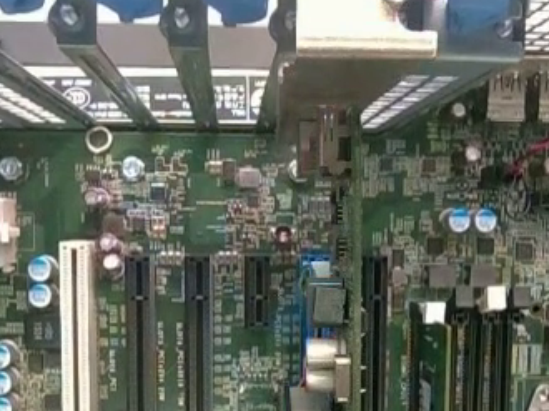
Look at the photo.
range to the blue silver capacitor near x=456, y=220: 22.9cm
